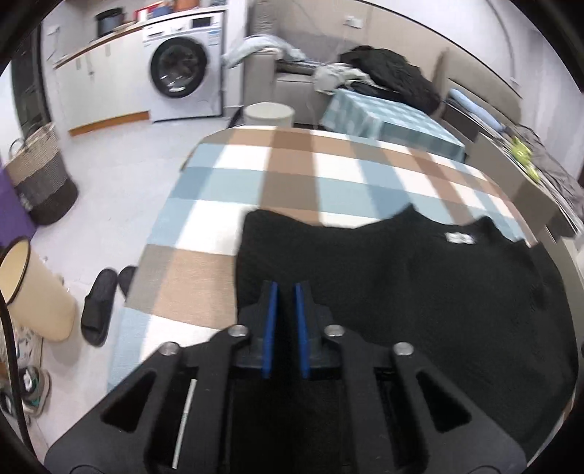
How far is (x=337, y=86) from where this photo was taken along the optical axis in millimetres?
1197

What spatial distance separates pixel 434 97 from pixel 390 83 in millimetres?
371

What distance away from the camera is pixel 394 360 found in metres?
0.062

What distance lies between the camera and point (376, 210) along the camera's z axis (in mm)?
256

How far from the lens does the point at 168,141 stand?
129.7 centimetres

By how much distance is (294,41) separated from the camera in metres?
1.417

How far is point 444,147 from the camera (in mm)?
875

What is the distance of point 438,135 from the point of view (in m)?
0.880

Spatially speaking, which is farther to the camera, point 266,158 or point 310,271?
point 266,158

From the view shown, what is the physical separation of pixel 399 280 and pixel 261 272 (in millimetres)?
112

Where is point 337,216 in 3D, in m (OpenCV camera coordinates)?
(0.058, -0.016, 0.242)

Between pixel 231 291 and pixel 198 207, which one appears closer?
pixel 231 291

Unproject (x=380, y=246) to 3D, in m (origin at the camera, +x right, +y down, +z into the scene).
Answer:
(0.087, 0.014, 0.192)

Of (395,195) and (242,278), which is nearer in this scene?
(242,278)

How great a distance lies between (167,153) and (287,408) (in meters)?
1.420

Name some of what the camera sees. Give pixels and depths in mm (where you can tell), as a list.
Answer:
- woven basket (40,175)
- washing machine (183,69): 1212 mm
- black garment (420,288): 165 mm
- worktop (226,204): 236 mm

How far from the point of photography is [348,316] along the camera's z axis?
151 mm

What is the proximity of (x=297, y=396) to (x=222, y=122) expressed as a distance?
1.746 meters
